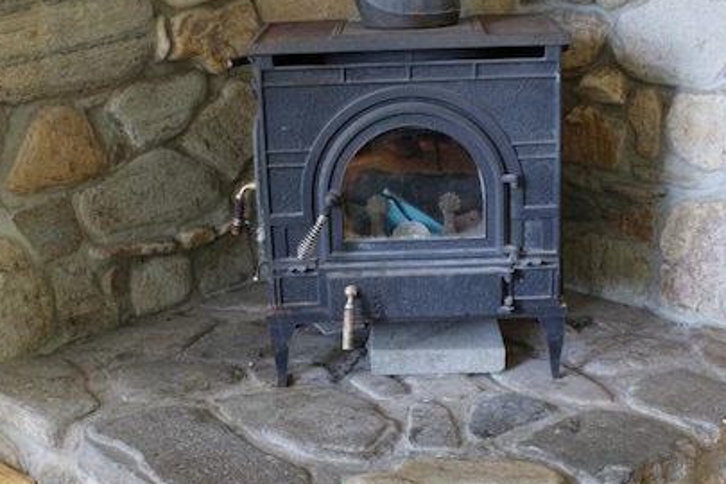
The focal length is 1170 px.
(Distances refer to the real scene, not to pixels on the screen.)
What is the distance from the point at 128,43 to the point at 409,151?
2.47 ft

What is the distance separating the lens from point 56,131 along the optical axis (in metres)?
2.59

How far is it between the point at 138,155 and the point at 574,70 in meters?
1.05

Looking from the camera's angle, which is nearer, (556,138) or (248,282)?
(556,138)

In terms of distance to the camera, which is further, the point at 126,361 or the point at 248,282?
the point at 248,282

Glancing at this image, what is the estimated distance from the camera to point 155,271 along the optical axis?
9.31ft

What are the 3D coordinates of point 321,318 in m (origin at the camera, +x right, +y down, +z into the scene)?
(-0.08, 0.16, 2.39)

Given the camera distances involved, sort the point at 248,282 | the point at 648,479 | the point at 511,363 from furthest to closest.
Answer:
the point at 248,282 > the point at 511,363 > the point at 648,479

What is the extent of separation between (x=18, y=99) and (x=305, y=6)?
2.44 ft

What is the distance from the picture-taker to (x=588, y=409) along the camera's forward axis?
90.2 inches

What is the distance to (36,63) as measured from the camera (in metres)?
2.53

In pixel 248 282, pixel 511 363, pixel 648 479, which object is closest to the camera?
pixel 648 479

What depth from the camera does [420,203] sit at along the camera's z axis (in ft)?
7.87

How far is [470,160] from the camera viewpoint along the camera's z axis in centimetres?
235

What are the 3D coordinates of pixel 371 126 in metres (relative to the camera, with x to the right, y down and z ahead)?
(0.02, -0.23, 2.30)

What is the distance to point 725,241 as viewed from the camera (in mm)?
2585

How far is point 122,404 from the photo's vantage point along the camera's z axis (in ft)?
7.86

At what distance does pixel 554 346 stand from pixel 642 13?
81 cm

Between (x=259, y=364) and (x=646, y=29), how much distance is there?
115 cm

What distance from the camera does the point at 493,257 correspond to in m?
2.33

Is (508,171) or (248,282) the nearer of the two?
(508,171)

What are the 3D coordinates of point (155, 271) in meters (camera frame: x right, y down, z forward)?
(-0.50, 0.07, 2.84)

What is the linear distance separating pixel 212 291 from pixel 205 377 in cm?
51
